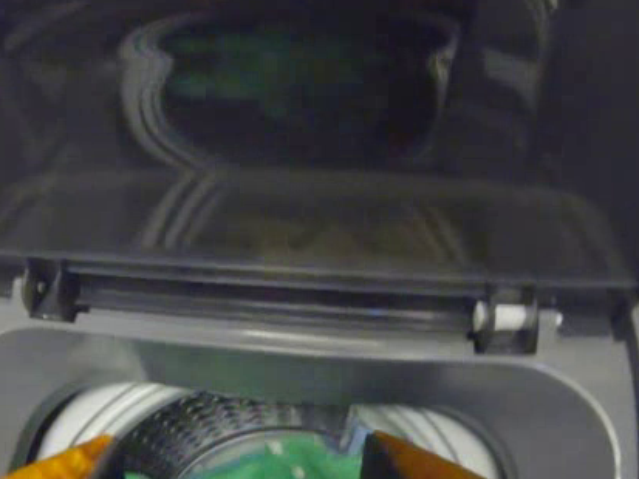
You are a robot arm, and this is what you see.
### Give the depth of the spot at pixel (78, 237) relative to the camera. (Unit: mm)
187 mm

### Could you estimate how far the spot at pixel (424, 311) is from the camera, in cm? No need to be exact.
20 cm

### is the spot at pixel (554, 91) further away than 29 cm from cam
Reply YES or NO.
NO

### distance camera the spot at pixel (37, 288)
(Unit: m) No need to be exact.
0.20 m

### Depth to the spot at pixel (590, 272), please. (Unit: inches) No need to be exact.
7 in

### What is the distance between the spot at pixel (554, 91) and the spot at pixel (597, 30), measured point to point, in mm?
28 mm

